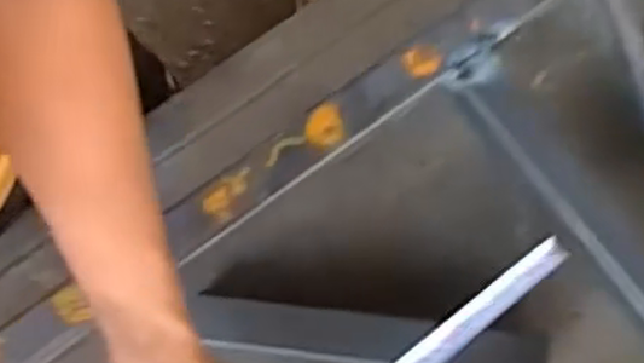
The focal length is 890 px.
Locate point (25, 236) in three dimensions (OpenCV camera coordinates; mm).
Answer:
(-239, 44, 713)

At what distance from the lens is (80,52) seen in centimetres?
42.4

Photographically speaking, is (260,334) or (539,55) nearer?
(260,334)

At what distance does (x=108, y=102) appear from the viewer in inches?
17.32

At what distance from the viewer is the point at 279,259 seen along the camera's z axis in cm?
72.4

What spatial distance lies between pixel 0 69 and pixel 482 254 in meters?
0.422

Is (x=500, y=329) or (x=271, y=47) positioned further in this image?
(x=271, y=47)

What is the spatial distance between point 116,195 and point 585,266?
422 millimetres

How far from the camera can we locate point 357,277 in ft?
2.380

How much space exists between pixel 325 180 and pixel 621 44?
0.254 m

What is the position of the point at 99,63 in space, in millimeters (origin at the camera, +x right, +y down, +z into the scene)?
(-109, -58, 429)

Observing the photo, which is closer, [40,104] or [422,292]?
[40,104]

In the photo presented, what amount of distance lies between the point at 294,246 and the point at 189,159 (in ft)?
0.368

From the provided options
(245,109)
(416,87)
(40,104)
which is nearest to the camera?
(40,104)

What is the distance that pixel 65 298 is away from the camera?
2.002ft

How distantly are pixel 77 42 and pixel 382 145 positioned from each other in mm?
349

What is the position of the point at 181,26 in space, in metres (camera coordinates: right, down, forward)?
(-0.240, -0.265, 1.501)

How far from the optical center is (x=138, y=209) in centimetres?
46.8

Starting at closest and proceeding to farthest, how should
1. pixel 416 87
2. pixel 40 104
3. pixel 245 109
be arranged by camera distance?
1. pixel 40 104
2. pixel 416 87
3. pixel 245 109

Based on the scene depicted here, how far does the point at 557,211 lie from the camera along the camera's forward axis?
649 mm

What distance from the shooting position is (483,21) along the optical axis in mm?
671

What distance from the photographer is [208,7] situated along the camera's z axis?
4.959 ft

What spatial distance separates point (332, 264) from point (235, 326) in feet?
0.331
